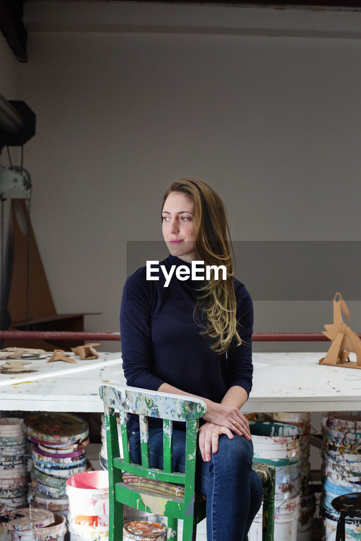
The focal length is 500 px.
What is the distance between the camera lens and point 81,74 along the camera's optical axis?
532 centimetres

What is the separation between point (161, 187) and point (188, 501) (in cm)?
454

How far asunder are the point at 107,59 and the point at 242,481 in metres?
5.07

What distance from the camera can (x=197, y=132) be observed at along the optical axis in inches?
214

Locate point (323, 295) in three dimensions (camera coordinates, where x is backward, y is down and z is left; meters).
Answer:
(-5.57, 0.28, -1.61)

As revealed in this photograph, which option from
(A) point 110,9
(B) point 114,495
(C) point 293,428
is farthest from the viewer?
(A) point 110,9

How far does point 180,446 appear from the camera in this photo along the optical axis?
131cm

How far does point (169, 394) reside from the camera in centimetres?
114

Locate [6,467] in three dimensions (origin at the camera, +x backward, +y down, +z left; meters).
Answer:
(-2.17, 0.86, 0.76)

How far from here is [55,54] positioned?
17.4 ft

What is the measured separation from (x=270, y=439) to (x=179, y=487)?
0.83m

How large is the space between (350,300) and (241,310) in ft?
14.7

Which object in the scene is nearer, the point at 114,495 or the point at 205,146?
the point at 114,495

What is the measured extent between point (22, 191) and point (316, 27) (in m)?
3.51

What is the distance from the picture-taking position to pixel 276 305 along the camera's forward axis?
5570mm

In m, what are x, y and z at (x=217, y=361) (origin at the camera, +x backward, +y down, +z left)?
(-1.48, 0.27, -0.11)

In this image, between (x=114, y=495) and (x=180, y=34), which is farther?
(x=180, y=34)

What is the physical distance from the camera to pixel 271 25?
17.0 ft

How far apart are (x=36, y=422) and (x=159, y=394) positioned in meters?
1.30

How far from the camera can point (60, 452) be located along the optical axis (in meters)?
2.09

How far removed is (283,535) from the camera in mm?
2016

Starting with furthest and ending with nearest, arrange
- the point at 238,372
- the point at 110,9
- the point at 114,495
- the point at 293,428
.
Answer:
the point at 110,9 > the point at 293,428 > the point at 238,372 > the point at 114,495

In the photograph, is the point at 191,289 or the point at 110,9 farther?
the point at 110,9
